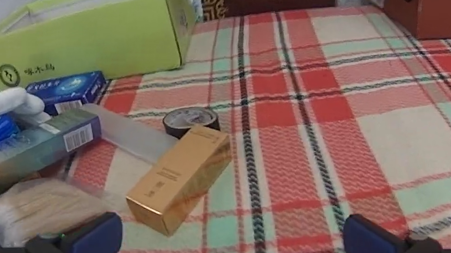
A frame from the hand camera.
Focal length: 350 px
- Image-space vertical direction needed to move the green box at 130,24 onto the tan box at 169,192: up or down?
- Down
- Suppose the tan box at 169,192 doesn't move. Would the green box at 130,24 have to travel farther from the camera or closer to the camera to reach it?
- Closer
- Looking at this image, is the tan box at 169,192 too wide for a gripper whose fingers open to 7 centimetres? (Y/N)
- N
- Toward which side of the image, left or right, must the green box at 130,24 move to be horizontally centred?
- Right
